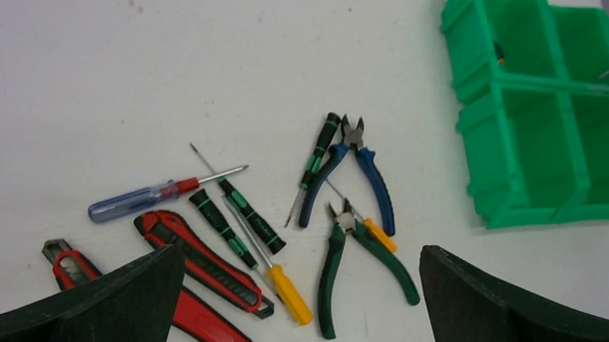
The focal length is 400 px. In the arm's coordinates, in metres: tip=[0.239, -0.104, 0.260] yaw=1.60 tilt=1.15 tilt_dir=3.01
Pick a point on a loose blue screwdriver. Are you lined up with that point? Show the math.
Loose blue screwdriver: pixel (132, 202)
Spot straight below the gripper: (224, 284)
Error right in the picture ≈ -0.088 m
Error up in the picture ≈ 0.075 m
Picture right, in the arm's axes = (cos(yaw), sin(yaw)) = (cos(1.60), sin(1.60)) = (-0.029, 1.000)
Picture up, in the arm's axes = (-sin(yaw), cos(yaw)) = (-1.000, -0.029)
Move = error right × picture right + error up × picture up = -0.088 × (-0.029, 1.000) + 0.075 × (-1.000, -0.029) = (-0.072, -0.090) m
New position = tip + move = (0.239, -0.104) + (-0.072, -0.090) = (0.167, -0.194) m
Length of the move = √((-0.072)² + (-0.090)²) = 0.115 m
Lined up (within 0.02 m)? 0.115 ≥ 0.02, so no
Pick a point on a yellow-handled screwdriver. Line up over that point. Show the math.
Yellow-handled screwdriver: pixel (288, 295)
Spot straight below the gripper: (224, 284)
Error right in the picture ≈ 0.066 m
Error up in the picture ≈ -0.010 m
Picture right, in the arm's axes = (cos(yaw), sin(yaw)) = (cos(1.60), sin(1.60)) = (-0.029, 1.000)
Picture up, in the arm's axes = (-sin(yaw), cos(yaw)) = (-1.000, -0.029)
Move = error right × picture right + error up × picture up = 0.066 × (-0.029, 1.000) + (-0.010) × (-1.000, -0.029) = (0.008, 0.066) m
New position = tip + move = (0.239, -0.104) + (0.008, 0.066) = (0.247, -0.038) m
Length of the move = √(0.008² + 0.066²) = 0.066 m
Lined up before moving (within 0.02 m)? 0.066 ≥ 0.02, so no
